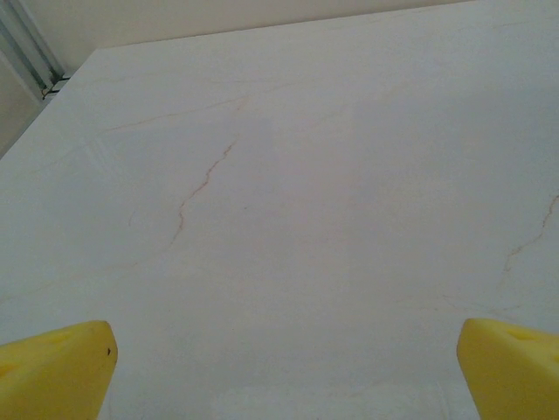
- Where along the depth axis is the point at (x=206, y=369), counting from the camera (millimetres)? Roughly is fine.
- 155mm
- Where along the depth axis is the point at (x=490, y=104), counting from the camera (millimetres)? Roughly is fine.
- 252mm
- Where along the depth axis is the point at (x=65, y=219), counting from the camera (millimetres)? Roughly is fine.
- 232mm
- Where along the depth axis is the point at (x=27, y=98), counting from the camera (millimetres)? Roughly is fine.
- 411mm
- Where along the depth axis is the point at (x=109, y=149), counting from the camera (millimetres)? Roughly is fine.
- 281mm
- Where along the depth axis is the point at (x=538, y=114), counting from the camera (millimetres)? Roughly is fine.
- 238mm
